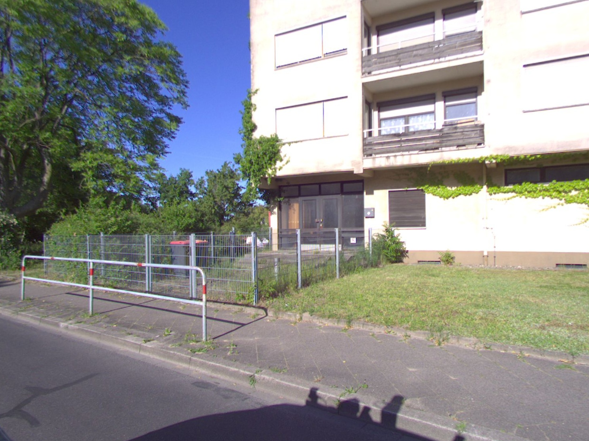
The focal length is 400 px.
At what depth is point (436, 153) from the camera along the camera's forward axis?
1259cm

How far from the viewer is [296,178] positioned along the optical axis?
16.2 meters

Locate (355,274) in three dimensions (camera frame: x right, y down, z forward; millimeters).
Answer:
(1659, 1442, 10849)

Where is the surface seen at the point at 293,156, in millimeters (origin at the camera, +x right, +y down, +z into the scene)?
(-17, -2308, 15029)

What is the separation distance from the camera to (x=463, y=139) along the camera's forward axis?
40.2ft

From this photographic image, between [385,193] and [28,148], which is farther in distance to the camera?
[28,148]

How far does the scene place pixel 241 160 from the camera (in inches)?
628

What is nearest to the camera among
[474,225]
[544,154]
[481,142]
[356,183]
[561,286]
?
[561,286]

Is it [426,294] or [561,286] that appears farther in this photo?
[561,286]

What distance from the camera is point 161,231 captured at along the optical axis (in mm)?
12178

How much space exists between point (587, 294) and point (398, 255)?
6.82 metres

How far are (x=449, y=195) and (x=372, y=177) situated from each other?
279 centimetres

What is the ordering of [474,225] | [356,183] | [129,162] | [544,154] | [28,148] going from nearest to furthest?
[544,154] < [474,225] < [356,183] < [28,148] < [129,162]

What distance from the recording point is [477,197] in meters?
13.2

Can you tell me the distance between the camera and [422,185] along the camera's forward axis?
13977 millimetres

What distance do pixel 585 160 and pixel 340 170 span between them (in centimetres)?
745

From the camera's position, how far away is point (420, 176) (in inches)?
553

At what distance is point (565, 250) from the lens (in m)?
12.0

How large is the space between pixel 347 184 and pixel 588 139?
7.67m

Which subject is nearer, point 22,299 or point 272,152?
point 22,299

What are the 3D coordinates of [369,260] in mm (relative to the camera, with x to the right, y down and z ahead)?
(2271, 1173, 11923)

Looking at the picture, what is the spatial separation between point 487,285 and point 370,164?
612 centimetres

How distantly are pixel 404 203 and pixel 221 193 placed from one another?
34243 mm
